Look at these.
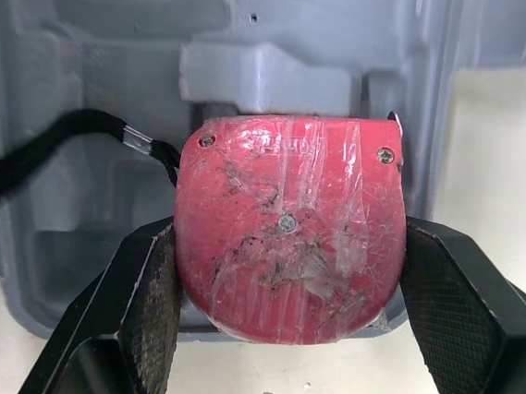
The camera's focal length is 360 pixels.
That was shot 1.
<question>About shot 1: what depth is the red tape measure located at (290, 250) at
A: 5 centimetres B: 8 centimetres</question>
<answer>B</answer>
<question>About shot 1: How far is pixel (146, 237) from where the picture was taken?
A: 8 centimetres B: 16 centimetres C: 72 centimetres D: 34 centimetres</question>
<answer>A</answer>
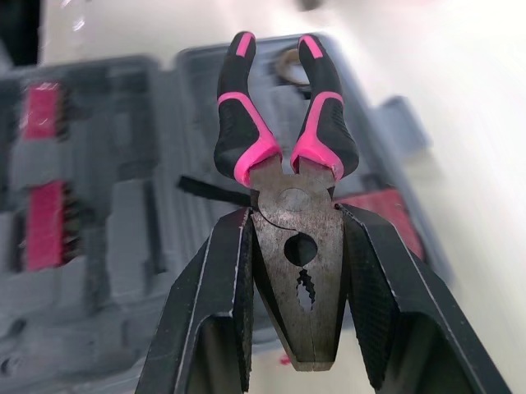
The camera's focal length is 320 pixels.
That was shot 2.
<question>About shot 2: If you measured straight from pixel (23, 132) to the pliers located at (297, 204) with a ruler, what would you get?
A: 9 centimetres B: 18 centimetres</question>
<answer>B</answer>
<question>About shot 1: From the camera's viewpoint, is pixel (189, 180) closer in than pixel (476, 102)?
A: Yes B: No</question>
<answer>A</answer>
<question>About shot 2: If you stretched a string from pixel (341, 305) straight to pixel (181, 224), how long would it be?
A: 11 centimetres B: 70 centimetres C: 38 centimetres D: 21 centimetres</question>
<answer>A</answer>
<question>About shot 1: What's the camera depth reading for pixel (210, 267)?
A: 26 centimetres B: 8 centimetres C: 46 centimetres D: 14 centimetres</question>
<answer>B</answer>
